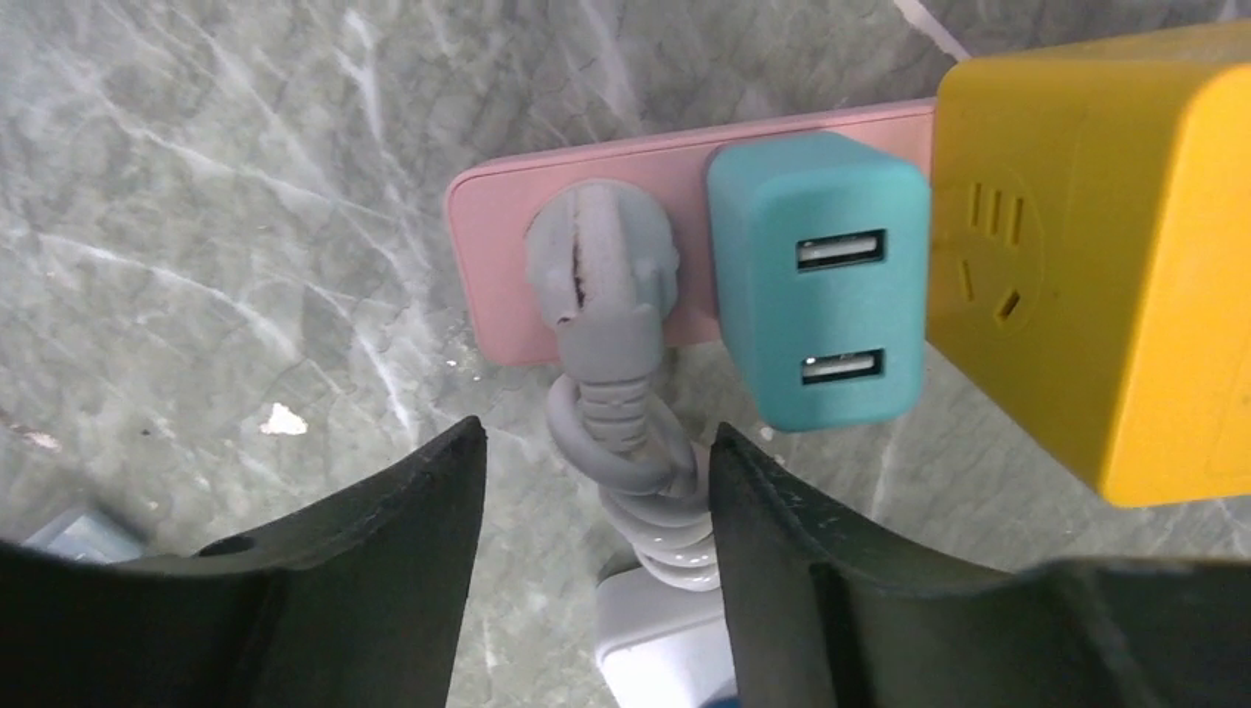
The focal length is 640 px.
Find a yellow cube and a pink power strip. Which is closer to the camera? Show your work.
Yellow cube: at (1092, 258), depth ≈ 8.4 cm
Pink power strip: at (502, 191), depth ≈ 12.6 cm
Depths: 8.4 < 12.6
Closer: yellow cube
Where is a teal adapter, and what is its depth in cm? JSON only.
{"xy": [819, 202], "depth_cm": 8.3}
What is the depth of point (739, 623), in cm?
10.9
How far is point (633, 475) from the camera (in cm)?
12.5
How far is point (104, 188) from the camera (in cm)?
15.1
